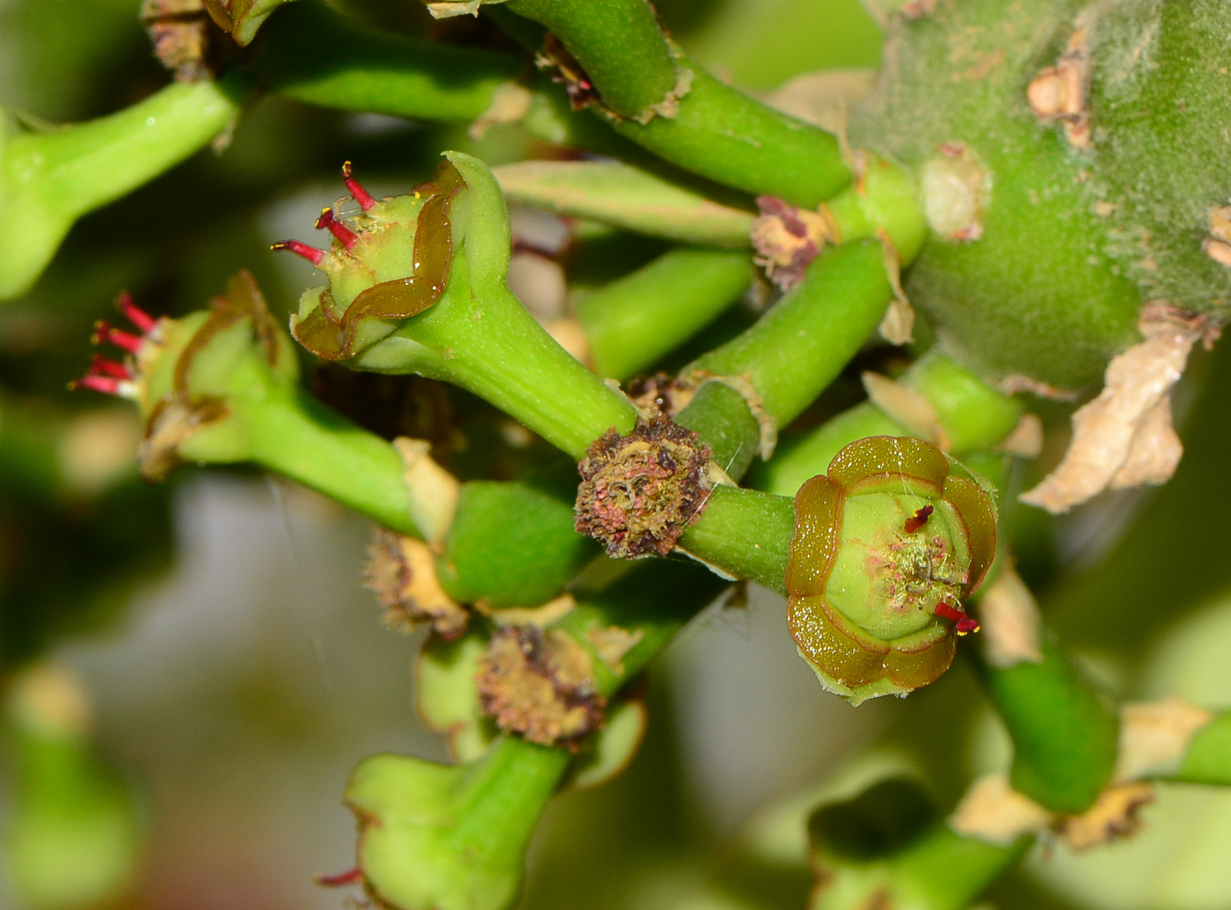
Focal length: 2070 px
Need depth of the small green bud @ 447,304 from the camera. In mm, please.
55 mm
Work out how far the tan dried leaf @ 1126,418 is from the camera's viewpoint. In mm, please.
64 mm
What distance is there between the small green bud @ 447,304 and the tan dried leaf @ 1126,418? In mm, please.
22 mm
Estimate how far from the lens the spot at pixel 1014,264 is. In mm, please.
66 mm
